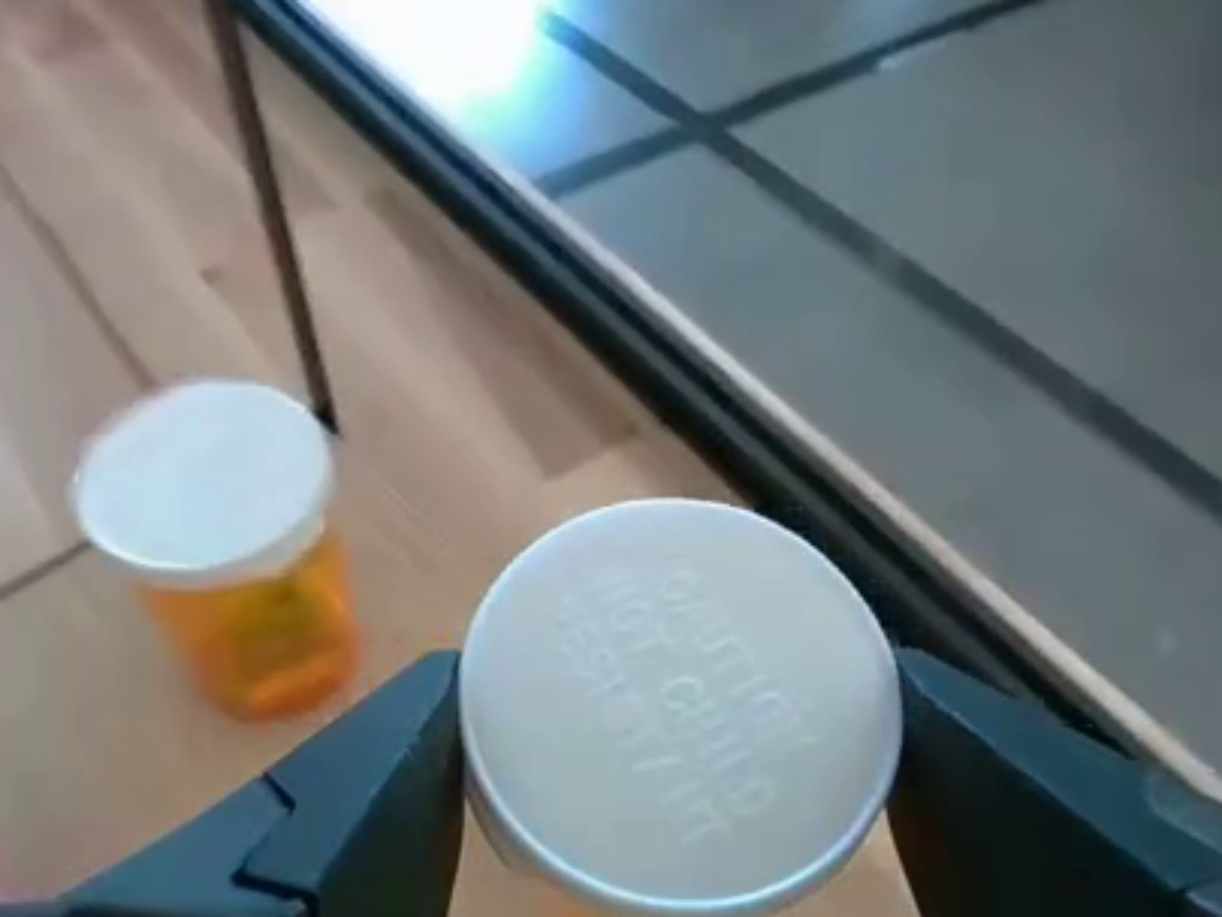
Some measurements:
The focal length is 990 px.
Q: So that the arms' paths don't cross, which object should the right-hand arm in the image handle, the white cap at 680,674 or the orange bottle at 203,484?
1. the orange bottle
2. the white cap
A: 2
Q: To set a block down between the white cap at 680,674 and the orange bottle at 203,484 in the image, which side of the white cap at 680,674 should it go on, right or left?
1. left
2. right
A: 1
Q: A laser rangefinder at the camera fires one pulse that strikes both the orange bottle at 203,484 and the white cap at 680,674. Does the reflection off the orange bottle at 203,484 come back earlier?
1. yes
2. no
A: 2
